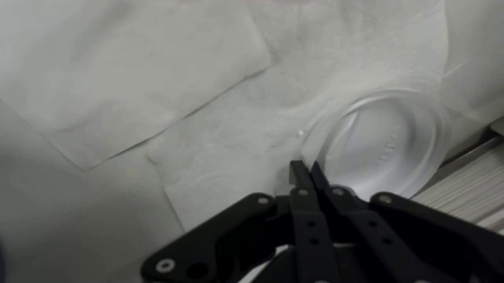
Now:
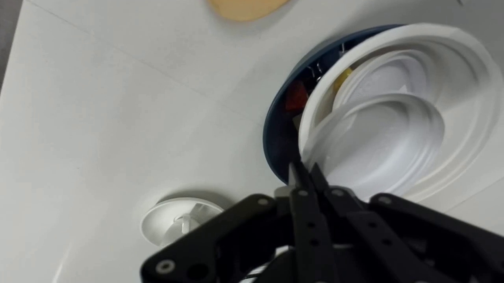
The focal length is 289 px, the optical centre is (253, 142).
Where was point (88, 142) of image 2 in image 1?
out of view
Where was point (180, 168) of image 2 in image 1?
out of view
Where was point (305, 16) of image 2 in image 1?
out of view
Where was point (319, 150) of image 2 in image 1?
moved
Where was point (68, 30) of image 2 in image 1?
out of view
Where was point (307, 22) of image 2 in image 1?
out of view
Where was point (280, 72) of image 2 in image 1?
out of view
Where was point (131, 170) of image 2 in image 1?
out of view
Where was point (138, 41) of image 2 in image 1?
out of view
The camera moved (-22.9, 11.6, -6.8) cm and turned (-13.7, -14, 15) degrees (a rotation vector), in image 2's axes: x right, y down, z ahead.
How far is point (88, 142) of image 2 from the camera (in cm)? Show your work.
Same point in image 1: out of view, so can't triangulate
Depth ~ 30.4 cm
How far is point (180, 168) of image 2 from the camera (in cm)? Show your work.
Same point in image 1: out of view, so can't triangulate
Depth ~ 34.3 cm
